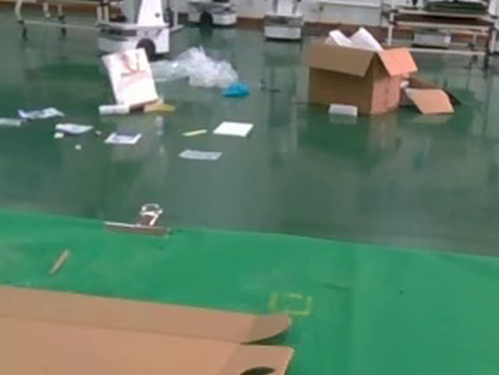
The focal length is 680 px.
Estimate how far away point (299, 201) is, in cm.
286.4
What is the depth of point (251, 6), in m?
6.02
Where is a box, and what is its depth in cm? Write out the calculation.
Location: (356, 78)
Edge pixels: (309, 74), (402, 82)
Size in the image = √((402 − 309)² + (82 − 74)²) = 93 px
Physical size ≈ 57.3 cm
Distance from the camera = focal length × physical size ÷ size in the image = 680 × 57.3 ÷ 93 = 419.0 cm
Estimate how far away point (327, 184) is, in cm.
305.8
